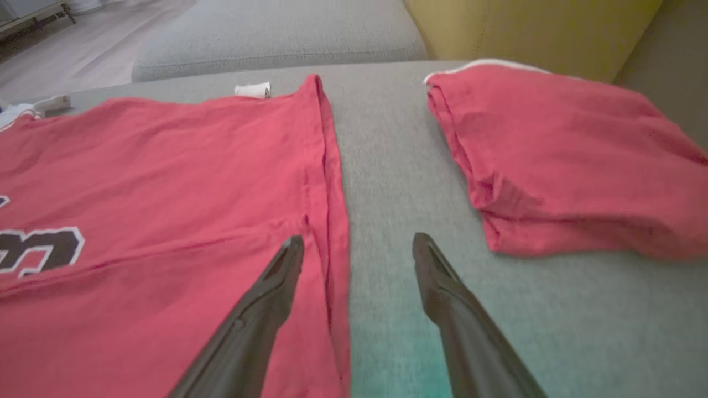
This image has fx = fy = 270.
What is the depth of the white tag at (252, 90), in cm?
25.5
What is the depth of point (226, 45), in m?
0.451
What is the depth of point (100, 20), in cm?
201.5
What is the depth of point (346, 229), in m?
0.152
